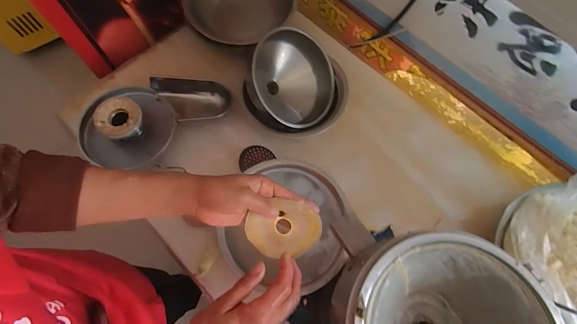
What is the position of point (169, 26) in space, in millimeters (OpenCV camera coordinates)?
(-402, -458, 1038)

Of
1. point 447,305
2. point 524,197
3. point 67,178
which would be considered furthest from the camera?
point 524,197

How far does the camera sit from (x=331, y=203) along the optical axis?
0.76 m

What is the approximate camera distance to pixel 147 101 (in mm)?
855

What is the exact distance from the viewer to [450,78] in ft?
2.85

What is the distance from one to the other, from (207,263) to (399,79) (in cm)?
79.5

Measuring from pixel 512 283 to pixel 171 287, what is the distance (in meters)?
0.96

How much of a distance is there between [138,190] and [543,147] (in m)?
0.94

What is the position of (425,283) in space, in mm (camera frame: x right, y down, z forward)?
(181, 160, 407)

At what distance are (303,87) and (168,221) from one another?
1.655 ft

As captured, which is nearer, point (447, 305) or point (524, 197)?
point (447, 305)

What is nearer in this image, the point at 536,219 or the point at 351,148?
the point at 536,219

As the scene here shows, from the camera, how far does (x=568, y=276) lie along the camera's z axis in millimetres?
606

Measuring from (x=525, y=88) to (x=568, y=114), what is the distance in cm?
10.3

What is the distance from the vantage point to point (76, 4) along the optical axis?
825 millimetres

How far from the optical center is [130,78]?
3.099 ft

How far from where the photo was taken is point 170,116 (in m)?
0.85

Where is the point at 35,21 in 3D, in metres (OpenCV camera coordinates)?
(-1.120, -0.623, 1.363)

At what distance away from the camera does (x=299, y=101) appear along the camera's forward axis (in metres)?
0.89

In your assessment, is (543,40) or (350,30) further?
(350,30)

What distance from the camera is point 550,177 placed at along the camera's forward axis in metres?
0.84

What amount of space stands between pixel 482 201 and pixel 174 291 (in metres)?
0.96

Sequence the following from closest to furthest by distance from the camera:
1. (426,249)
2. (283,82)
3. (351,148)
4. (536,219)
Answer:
(426,249), (536,219), (283,82), (351,148)
